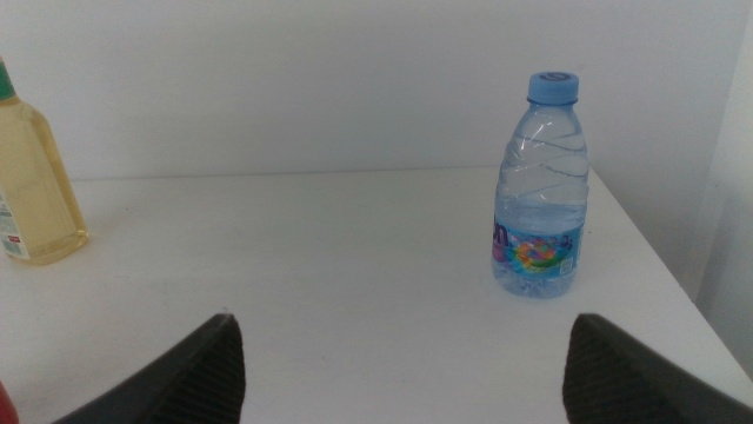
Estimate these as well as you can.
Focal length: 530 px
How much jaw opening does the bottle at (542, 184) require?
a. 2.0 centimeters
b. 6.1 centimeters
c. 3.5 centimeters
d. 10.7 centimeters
b
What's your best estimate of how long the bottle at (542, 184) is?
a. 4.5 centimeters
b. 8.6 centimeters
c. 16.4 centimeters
c
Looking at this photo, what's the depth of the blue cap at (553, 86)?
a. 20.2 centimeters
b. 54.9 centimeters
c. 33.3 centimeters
c
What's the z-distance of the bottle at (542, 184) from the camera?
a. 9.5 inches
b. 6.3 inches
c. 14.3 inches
c
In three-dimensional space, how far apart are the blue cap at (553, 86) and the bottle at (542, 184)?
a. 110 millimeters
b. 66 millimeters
b
